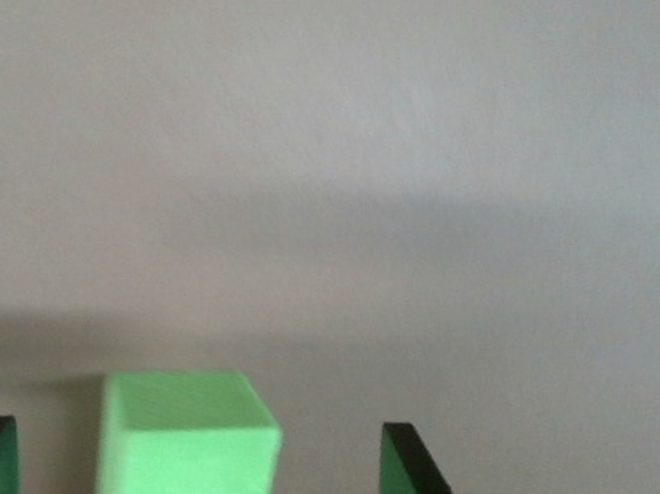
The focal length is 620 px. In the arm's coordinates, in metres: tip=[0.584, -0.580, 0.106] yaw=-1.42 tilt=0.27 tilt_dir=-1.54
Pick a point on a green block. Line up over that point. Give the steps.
Green block: pixel (190, 440)
Spot straight below the gripper: (148, 333)
Offset right in the image ~ 0.005 m
Offset up in the image ~ -0.016 m
Image right, in the arm's axes = (cos(yaw), sin(yaw)) = (cos(-1.42), sin(-1.42)) = (0.150, -0.989)
Image up, in the arm's axes = (-sin(yaw), cos(yaw)) = (0.989, 0.150)
Move = offset right * image right + offset up * image up = 0.005 * (0.150, -0.989) + (-0.016) * (0.989, 0.150) = (-0.015, -0.007) m
Goal = tip + move = (0.584, -0.580) + (-0.015, -0.007) = (0.569, -0.587) m
Distance to move = sqrt((-0.015)**2 + (-0.007)**2) = 0.017 m
Lined up to begin with (within 0.02 m)? 0.017 < 0.02, so yes
